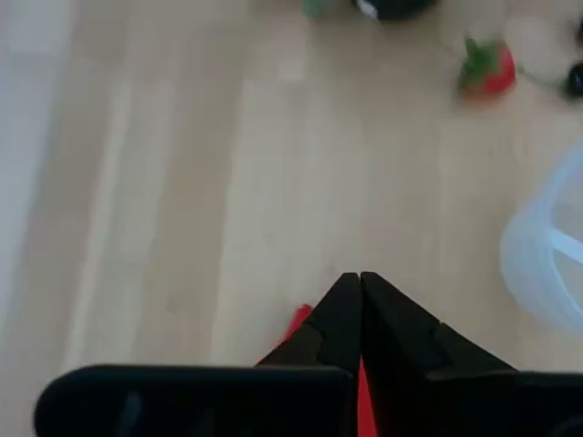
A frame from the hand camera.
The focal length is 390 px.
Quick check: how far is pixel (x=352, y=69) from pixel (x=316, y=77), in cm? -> 3 centimetres
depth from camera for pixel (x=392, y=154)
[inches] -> 10 inches
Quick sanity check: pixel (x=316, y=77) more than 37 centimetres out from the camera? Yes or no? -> no
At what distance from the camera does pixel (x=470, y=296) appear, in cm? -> 24 centimetres
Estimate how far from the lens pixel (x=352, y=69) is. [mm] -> 282 millimetres
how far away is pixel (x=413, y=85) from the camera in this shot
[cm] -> 27 centimetres
